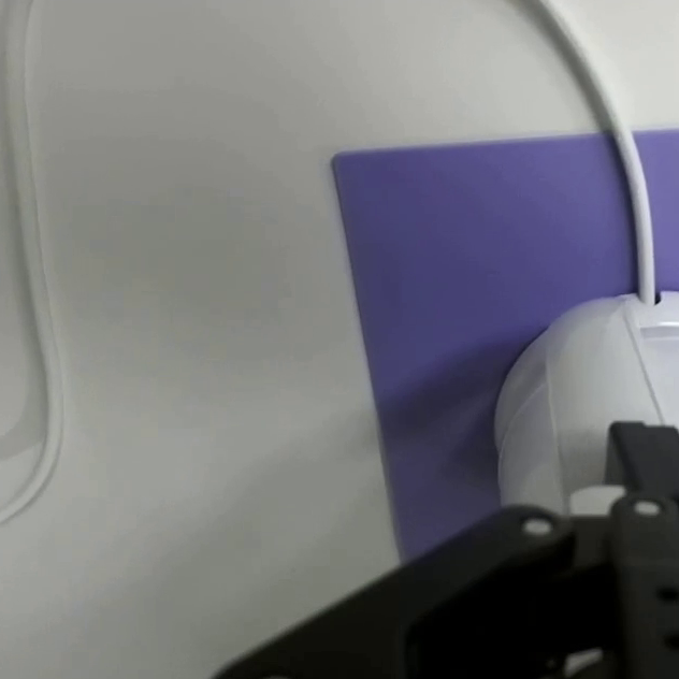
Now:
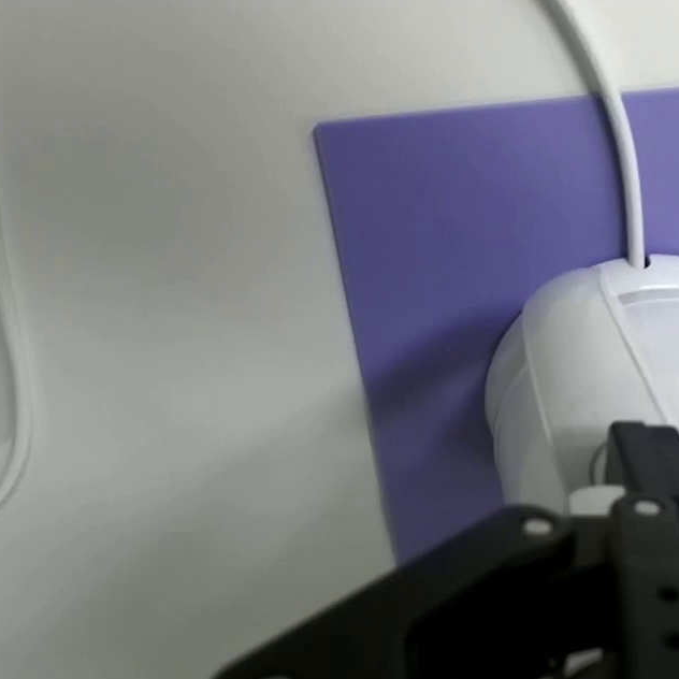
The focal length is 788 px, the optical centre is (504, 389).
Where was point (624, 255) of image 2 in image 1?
[635, 290]
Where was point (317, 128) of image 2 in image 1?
[335, 158]
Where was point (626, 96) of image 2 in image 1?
[638, 134]
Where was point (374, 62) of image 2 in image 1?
[393, 97]
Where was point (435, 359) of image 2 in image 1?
[446, 384]
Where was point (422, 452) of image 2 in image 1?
[432, 475]
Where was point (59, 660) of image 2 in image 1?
[79, 654]
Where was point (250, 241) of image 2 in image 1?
[271, 263]
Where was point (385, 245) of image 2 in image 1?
[399, 272]
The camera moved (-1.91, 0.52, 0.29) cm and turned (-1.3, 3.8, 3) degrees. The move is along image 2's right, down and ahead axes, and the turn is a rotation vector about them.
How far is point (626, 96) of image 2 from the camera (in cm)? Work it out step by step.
Same point in image 1: (638, 134)
Lens distortion: small
With the camera's turn undone = (638, 134) rotated by (1.3, -3.8, -3) degrees = (572, 111)
Parallax in x = 572 − 626 = -54 px
Pixels from centre = 572 − 504 = 68 px
Depth = (focal length × move right − pixels from centre × move ahead) ÷ parallax = (788 × (-1.91) − 68 × 0.29) ÷ (-54) = (-1505.08 − 19.72) ÷ (-54) = -1524.8 ÷ (-54) = 28.2 cm
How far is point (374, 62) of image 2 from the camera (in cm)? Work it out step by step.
Same point in image 1: (393, 97)
Lens distortion: small
With the camera's turn undone = (393, 97) rotated by (1.3, -3.8, -3) degrees = (322, 80)
Parallax in x = 322 − 374 = -52 px
Pixels from centre = 322 − 504 = -182 px
Depth = (focal length × move right − pixels from centre × move ahead) ÷ parallax = (788 × (-1.91) − (-182) × 0.29) ÷ (-52) = (-1505.08 − (-52.78)) ÷ (-52) = -1452.3 ÷ (-52) = 27.9 cm
